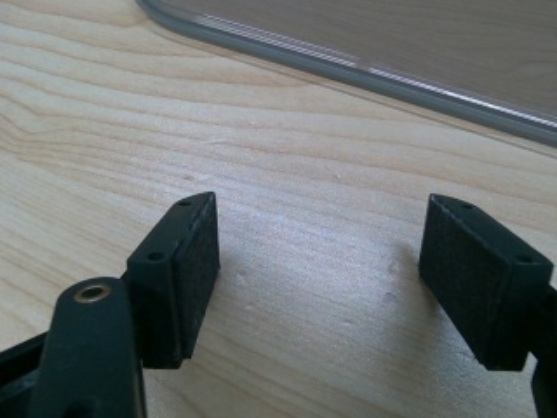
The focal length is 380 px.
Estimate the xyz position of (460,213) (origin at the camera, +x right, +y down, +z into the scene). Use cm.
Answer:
(4.0, 0.1, 8.1)

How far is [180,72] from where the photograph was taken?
0.479 feet

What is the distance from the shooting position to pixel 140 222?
11.4 cm

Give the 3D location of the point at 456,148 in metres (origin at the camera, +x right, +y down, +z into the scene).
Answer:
(0.060, -0.020, 0.125)

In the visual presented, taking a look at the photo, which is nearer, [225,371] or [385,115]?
[225,371]

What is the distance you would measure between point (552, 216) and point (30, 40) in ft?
0.67

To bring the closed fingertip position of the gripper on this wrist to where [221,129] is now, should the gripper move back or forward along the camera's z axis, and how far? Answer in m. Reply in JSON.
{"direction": "forward", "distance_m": 0.019}

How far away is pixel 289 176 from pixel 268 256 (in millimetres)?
28

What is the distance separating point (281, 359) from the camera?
94 millimetres

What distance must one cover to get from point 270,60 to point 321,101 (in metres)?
0.03

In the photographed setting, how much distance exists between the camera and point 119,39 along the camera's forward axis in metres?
0.16

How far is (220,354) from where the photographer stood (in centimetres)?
9.5

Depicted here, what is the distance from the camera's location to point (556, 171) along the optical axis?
4.72 inches

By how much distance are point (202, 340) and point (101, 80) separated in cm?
10.6

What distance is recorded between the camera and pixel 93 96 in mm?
140

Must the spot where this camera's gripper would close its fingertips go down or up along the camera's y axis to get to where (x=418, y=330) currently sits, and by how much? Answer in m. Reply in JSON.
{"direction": "down", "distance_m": 0.025}

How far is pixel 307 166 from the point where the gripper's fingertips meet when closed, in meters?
0.02

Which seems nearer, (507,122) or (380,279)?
(380,279)

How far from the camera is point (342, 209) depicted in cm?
11.5

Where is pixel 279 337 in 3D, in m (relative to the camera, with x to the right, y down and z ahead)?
(0.000, 0.033, 0.097)

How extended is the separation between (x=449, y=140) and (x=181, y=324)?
0.348 ft

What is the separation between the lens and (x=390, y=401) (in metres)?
0.09

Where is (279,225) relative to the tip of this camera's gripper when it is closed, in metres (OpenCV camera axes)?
(-0.012, -0.002, 0.001)

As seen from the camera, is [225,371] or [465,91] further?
[465,91]
